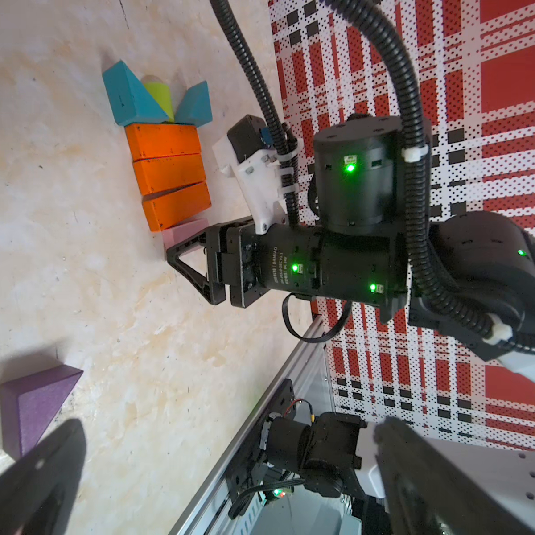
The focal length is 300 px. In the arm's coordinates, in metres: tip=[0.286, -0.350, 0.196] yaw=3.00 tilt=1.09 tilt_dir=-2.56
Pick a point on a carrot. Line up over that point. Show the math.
Carrot: pixel (168, 163)
Where the gripper would land: (6, 375)
Gap right in the picture ~ 0.112 m
Gap up in the picture ~ 0.176 m
Picture right, in the arm's axes = (cos(yaw), sin(yaw)) = (cos(3.00), sin(3.00)) = (-0.990, 0.141)
Picture up, in the arm's axes = (-sin(yaw), cos(yaw)) = (-0.141, -0.990)
Move = gap right * picture right + gap up * picture up = 0.112 * (-0.990, 0.141) + 0.176 * (-0.141, -0.990) = (-0.136, -0.158) m
Target = tip + move = (0.286, -0.350) + (-0.136, -0.158) = (0.150, -0.508) m
Length of the move = sqrt((-0.136)**2 + (-0.158)**2) = 0.208 m
Lined up before moving (within 0.02 m)? 0.208 >= 0.02, so no
